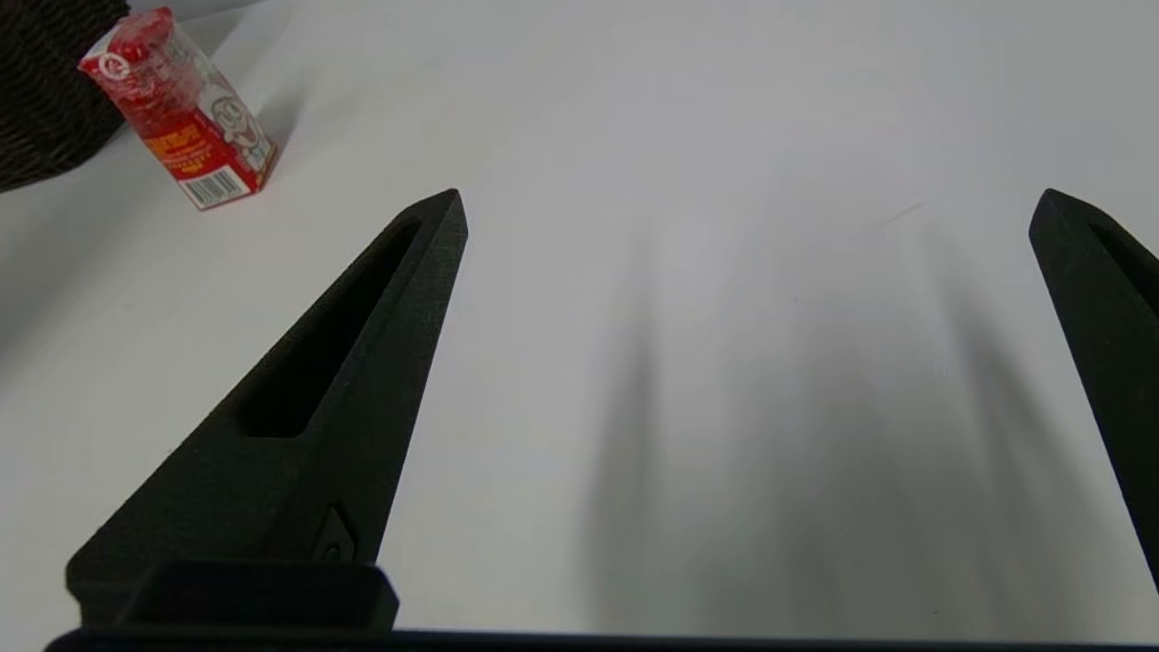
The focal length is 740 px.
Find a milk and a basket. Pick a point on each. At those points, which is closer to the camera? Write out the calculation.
Milk: pixel (179, 111), depth ≈ 34.0 cm
Basket: pixel (14, 47), depth ≈ 38.2 cm
Depths: 34.0 < 38.2
Closer to the camera: milk
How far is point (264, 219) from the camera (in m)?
0.358
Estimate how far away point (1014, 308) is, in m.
0.241
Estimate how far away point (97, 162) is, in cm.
43.9
